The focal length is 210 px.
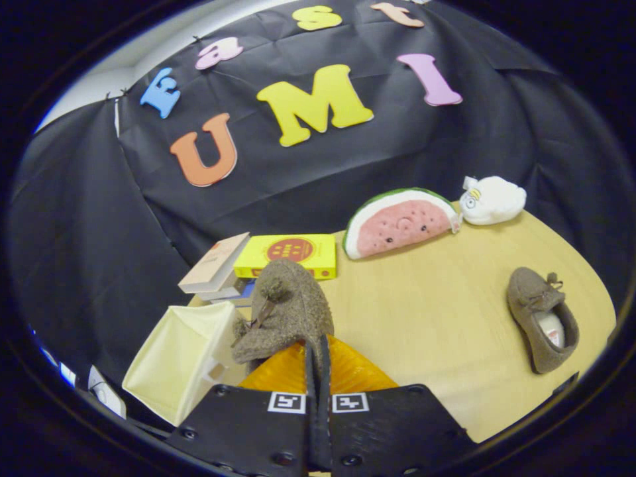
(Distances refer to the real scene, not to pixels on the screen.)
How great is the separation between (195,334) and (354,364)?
0.439 meters

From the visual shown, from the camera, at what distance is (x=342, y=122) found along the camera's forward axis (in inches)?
25.50

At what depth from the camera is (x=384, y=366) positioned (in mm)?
251

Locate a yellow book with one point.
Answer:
(288, 255)

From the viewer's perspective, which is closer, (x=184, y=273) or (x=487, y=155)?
(x=487, y=155)

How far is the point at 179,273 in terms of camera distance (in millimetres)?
941

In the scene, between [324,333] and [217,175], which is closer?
[324,333]

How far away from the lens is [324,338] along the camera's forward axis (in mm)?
129

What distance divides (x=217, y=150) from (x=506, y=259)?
1.047m

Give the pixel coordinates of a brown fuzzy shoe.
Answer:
[283, 311]

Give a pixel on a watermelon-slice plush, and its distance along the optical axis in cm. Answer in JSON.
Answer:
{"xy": [399, 223], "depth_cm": 48.2}

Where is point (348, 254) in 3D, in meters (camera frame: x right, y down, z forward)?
(0.079, 0.049, 0.557)

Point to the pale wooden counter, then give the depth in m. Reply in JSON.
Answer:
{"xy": [445, 318], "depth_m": 0.291}

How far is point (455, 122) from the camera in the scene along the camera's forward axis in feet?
1.853

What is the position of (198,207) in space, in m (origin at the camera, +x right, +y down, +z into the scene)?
(-0.558, -0.166, 0.874)

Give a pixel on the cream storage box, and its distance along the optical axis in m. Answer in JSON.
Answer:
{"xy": [181, 361], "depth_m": 0.300}

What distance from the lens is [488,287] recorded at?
0.302 meters

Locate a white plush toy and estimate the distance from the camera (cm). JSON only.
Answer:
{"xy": [493, 201], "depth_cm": 39.9}

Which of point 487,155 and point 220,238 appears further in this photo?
point 220,238

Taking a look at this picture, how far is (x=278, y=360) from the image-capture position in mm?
105

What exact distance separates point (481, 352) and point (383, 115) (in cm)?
81.1

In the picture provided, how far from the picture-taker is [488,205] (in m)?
0.409

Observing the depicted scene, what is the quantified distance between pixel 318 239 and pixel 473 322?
1.540 ft
